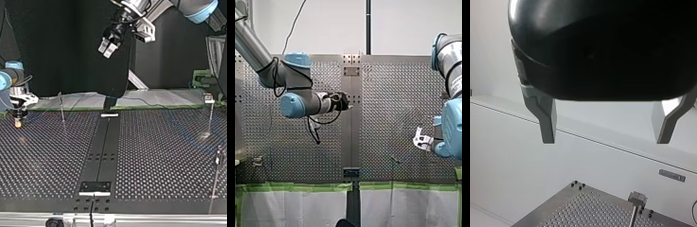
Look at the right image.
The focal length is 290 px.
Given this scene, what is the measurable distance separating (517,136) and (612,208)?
0.91 m

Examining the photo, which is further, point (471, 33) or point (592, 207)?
point (471, 33)

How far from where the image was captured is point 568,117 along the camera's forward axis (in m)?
1.78

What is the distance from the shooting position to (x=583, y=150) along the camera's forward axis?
1.49m

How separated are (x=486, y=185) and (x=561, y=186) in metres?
0.53

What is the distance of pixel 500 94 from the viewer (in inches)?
77.54

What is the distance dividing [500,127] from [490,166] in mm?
272

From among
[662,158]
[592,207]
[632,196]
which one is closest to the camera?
[632,196]

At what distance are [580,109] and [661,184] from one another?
0.66 metres

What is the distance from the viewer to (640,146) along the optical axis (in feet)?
4.79

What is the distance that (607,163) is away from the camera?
1.44 m

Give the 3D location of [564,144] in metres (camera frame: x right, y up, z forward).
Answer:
(-0.098, -0.164, 1.523)

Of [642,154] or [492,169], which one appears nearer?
[642,154]

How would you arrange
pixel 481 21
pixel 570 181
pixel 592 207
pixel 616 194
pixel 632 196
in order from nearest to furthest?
pixel 632 196
pixel 592 207
pixel 616 194
pixel 570 181
pixel 481 21

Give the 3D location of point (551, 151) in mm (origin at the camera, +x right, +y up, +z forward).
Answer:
(-173, -209, 1561)

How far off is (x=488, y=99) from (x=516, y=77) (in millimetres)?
229

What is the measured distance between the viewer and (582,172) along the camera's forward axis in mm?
1503

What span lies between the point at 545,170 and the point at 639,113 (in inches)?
24.25

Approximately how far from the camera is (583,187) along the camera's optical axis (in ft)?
3.19

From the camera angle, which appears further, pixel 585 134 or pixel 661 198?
pixel 585 134

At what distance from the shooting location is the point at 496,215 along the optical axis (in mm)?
1783

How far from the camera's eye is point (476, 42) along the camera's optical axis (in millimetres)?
1988

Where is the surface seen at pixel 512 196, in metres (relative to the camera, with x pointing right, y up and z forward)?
(-0.422, -0.496, 1.711)
